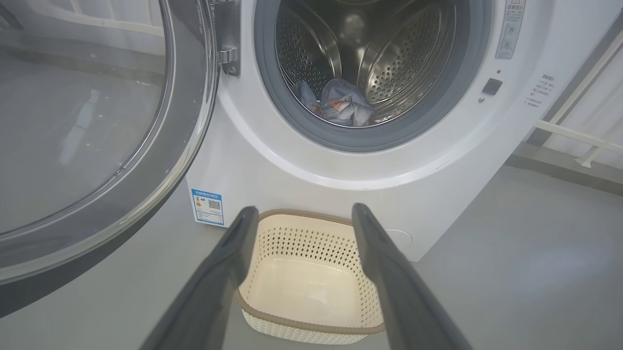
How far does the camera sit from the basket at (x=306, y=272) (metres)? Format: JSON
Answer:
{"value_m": 0.538}
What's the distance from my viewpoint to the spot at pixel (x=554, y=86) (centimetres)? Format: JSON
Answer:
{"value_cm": 31.4}
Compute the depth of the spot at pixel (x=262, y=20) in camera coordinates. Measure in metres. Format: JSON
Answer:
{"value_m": 0.309}
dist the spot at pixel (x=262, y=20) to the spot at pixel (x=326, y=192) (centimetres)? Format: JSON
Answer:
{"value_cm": 30.6}
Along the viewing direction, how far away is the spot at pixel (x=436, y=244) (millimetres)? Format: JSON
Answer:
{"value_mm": 672}
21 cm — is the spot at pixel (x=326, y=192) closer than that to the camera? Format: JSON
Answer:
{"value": false}
